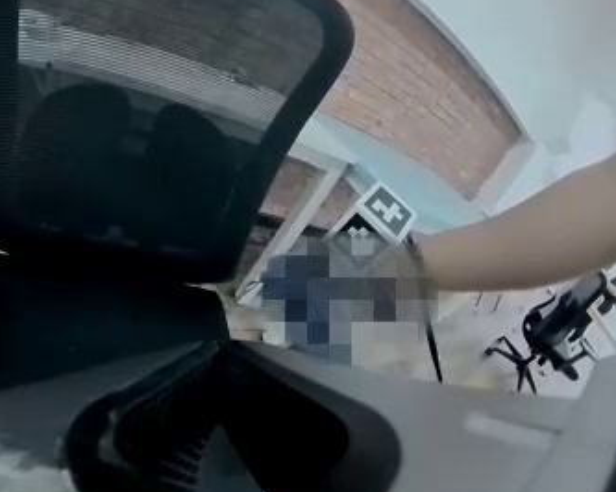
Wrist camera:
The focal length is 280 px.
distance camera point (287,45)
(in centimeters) The camera is 33.0cm from point (287,45).
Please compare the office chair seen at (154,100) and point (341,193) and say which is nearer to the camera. Closer: the office chair seen at (154,100)
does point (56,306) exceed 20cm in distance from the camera yes
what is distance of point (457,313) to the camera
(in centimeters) That's 227.6cm.
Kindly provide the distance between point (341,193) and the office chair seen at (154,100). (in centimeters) Roughly 147.9cm in a straight line.
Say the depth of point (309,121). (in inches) The camera is 36.4in from point (309,121).
